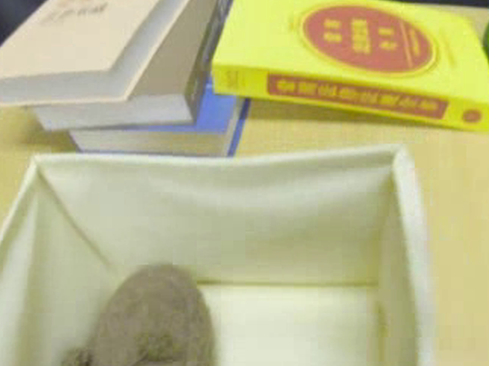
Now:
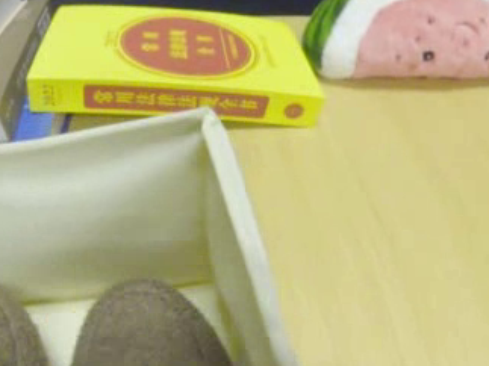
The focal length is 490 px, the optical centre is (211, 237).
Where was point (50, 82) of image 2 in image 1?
[235, 68]
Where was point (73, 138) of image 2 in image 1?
[272, 157]
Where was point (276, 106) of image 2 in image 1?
[455, 110]
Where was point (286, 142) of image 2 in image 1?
[461, 147]
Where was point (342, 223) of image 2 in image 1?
out of view
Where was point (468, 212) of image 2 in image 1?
out of view
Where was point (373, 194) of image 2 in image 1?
out of view
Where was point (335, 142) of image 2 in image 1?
out of view
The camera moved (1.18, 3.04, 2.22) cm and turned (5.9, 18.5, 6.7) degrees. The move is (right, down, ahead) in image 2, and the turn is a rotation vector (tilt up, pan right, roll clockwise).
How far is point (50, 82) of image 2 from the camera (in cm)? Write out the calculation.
In image 1: (235, 68)
Lens distortion: too large to triangulate
Depth: about 38.0 cm
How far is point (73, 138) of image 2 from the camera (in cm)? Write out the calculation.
In image 1: (272, 157)
Lens distortion: too large to triangulate
Depth: about 19.2 cm
